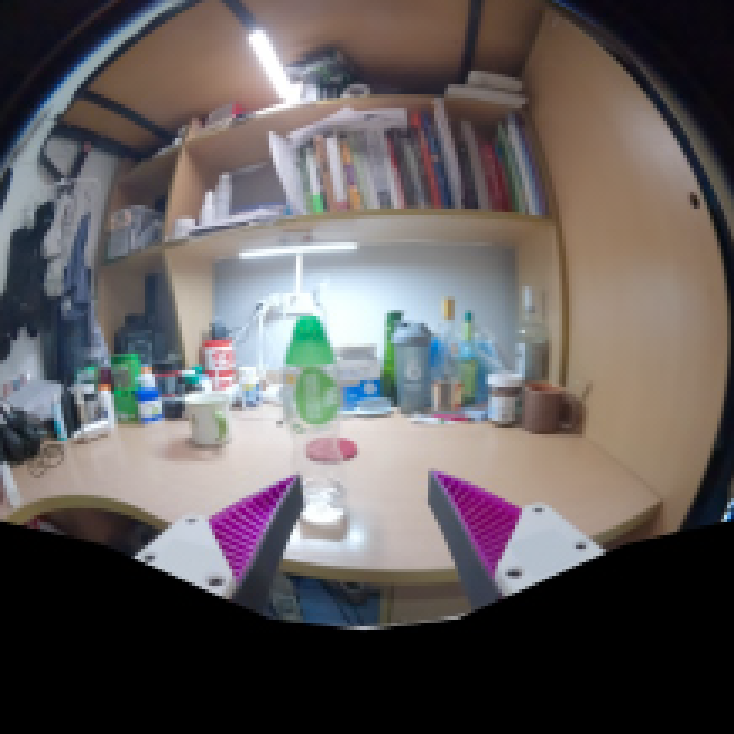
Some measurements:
Prompt: Taking 27 cm as the threshold, is pixel (479, 234) beyond it from the camera? Reply YES or NO.
Response: YES

Prompt: At what distance from the camera does pixel (345, 543) appear?
Response: roughly 26.6 cm

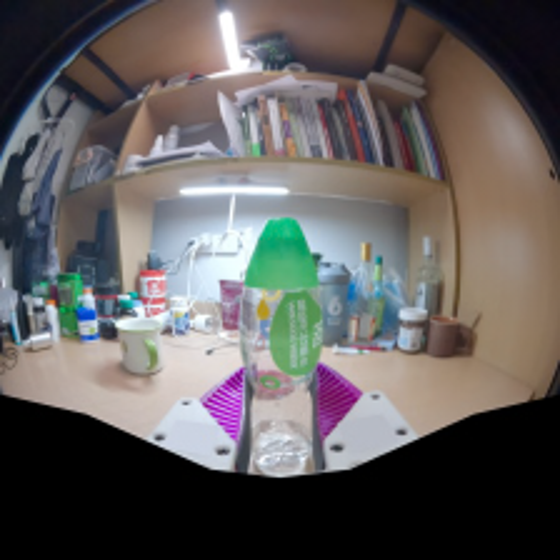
Prompt: Taking 44 cm as the threshold, is pixel (141, 226) beyond it from the camera? Reply YES or NO.
Response: YES

Prompt: At what distance from the camera does pixel (193, 333) appear?
Response: roughly 60.1 cm

